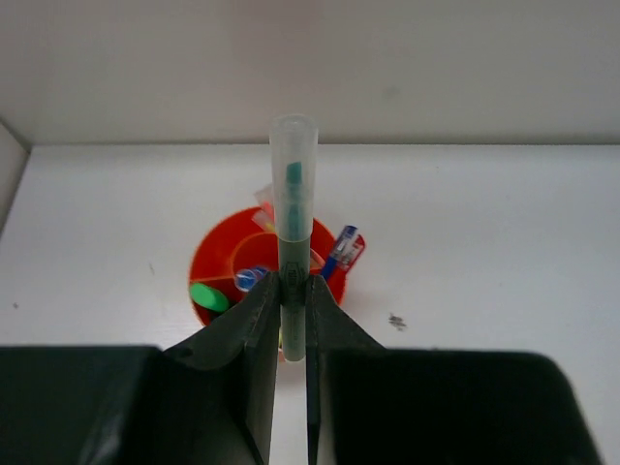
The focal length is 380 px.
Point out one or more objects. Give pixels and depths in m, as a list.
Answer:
- pen (293, 194): 0.115 m
- organizer (206, 264): 0.372 m

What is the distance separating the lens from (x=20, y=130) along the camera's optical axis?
1.646 feet

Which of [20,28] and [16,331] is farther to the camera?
[16,331]

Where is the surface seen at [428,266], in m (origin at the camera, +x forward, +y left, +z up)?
(0.470, -0.152, -0.035)

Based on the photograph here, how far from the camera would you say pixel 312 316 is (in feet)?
0.326

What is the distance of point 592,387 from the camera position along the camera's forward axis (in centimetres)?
40.8

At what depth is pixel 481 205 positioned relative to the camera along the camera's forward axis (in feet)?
1.680

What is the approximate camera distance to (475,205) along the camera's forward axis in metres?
0.512

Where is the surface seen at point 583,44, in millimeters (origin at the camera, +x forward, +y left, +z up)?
(415, -308, 216)

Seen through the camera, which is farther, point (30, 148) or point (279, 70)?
point (30, 148)

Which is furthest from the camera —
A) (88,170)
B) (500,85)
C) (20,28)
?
(88,170)

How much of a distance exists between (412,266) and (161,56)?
0.377 m

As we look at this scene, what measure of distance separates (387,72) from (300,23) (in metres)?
0.118

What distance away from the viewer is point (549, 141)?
564mm

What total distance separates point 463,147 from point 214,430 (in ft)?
1.908

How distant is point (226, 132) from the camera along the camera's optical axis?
0.523 metres

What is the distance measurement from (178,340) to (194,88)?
11.63 inches

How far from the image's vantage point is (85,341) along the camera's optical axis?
41.9cm
